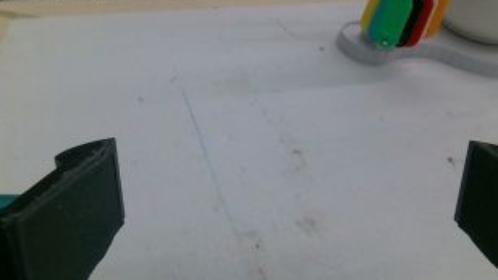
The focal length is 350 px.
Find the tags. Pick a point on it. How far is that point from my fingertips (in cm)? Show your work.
Where the fingertips would meet: pixel (283, 157), depth ≈ 11.4 cm
Tags: pixel (398, 15), depth ≈ 28.8 cm
Forward = object depth − fingertip depth = 28.8 − 11.4 = 17.4 cm
Right of the fingertips ≈ 11.0 cm
Down from the fingertips ≈ -10.6 cm
Straight-line distance = √(forward² + right² + down²) = √(17.4² + 11.0² + (-10.6)²) = 23.2 cm
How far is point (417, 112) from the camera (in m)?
0.29
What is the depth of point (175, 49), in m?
0.31
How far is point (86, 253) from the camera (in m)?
0.07
